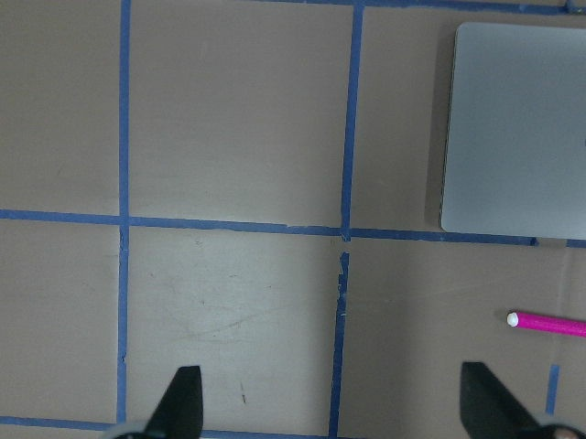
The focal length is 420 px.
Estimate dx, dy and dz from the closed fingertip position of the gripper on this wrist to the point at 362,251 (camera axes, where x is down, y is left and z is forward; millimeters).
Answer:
(-25, -60, 302)

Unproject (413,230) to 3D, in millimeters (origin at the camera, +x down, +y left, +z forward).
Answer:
(10, -127, 459)

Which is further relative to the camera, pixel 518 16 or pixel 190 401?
pixel 518 16

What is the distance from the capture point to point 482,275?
46.2 cm

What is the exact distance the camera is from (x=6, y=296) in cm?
47.4

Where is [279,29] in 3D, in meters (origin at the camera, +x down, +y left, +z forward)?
(-0.199, 0.016, 0.440)

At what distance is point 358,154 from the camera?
1.482ft

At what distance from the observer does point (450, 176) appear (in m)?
0.446

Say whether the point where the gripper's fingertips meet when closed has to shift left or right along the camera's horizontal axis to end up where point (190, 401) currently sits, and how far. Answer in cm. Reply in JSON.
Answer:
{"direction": "left", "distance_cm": 4.5}

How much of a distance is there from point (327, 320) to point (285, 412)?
0.117 meters

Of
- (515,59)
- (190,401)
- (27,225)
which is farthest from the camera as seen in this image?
(27,225)

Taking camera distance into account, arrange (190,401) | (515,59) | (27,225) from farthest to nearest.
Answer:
(27,225) > (515,59) > (190,401)

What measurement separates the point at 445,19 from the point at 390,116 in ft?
0.367

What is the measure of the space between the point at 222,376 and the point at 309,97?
1.058 feet

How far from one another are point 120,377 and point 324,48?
425 millimetres

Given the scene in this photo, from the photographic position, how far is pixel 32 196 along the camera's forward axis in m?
0.462

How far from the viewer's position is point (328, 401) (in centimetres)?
48.0

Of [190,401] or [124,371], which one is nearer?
[190,401]

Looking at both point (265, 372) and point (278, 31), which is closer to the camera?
point (278, 31)

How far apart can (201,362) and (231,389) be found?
4.5 centimetres

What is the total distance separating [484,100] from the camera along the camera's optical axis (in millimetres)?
438

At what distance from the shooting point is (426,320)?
0.469 m

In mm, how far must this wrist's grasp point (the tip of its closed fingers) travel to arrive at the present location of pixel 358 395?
353

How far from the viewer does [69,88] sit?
449mm

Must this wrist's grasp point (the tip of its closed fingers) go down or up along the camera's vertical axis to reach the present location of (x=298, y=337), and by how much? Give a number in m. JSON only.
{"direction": "down", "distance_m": 0.072}

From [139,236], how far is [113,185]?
6.2cm

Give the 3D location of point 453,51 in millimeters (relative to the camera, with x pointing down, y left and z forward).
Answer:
(-176, -164, 439)
